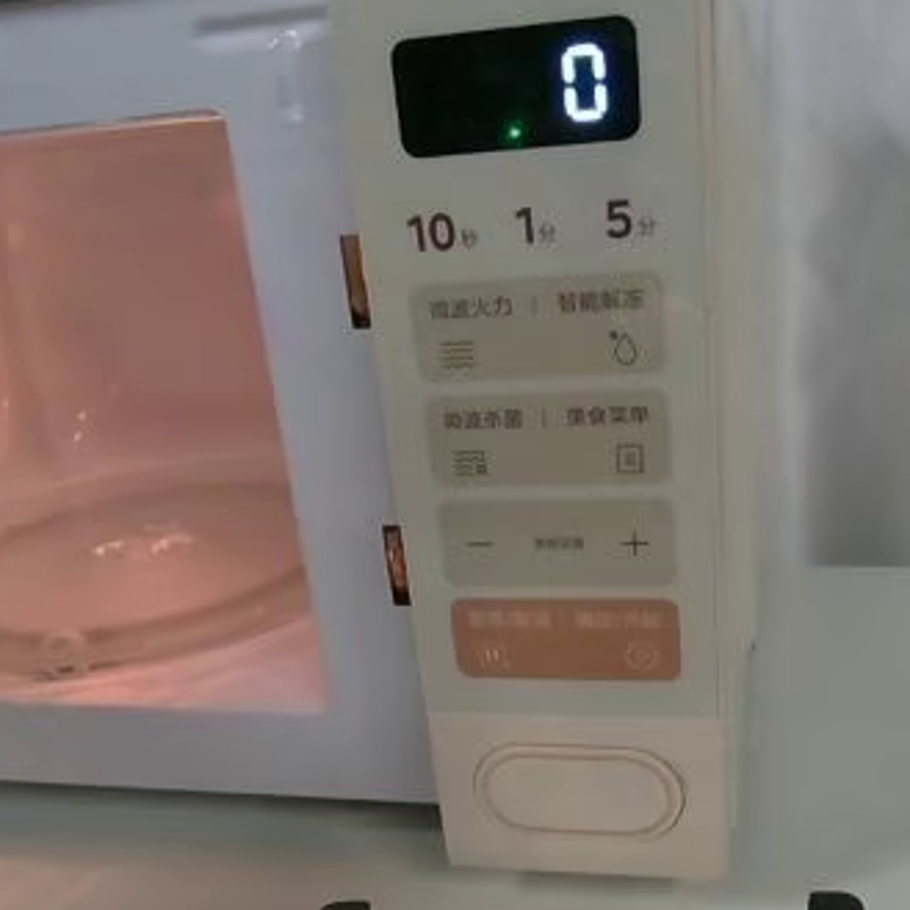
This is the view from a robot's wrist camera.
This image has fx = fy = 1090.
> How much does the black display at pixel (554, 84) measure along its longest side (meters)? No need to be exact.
0.05m.
